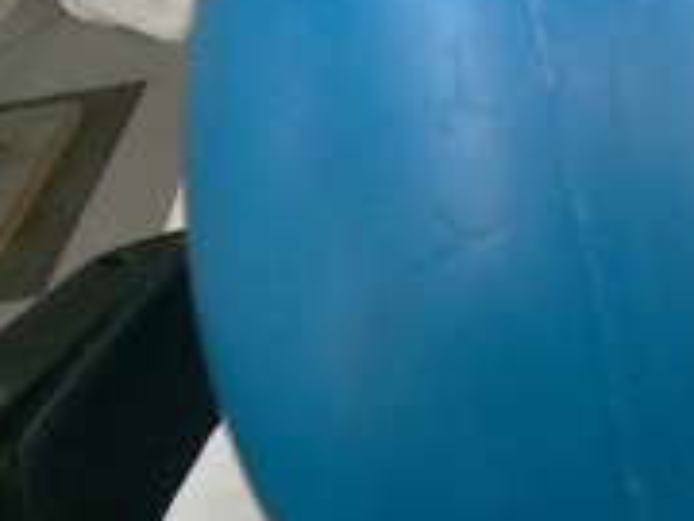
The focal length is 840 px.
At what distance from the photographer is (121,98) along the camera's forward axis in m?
1.773

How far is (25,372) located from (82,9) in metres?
2.111

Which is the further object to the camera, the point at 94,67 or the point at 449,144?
the point at 94,67

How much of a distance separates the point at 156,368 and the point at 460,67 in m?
0.049

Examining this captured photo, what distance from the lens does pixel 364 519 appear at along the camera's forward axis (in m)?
0.063

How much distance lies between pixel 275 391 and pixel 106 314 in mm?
27

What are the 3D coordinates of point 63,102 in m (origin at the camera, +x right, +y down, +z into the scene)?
(-0.555, -0.320, 1.794)

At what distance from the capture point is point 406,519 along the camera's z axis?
0.203ft

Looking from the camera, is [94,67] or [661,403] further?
[94,67]

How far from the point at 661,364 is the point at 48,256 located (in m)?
1.491

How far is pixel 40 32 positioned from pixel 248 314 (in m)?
2.198

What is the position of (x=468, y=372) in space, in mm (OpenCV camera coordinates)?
(8, 8, 57)

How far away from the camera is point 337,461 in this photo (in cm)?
6.3

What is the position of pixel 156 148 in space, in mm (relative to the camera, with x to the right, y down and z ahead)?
(-338, -206, 1608)

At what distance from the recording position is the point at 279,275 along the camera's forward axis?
6.3cm

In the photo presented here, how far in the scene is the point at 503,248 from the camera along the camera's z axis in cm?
5.4

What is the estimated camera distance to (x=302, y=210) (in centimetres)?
6.1

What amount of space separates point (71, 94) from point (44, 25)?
1.306 ft

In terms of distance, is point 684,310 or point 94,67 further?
point 94,67

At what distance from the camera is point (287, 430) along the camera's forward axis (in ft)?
0.214

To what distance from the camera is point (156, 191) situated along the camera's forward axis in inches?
59.49
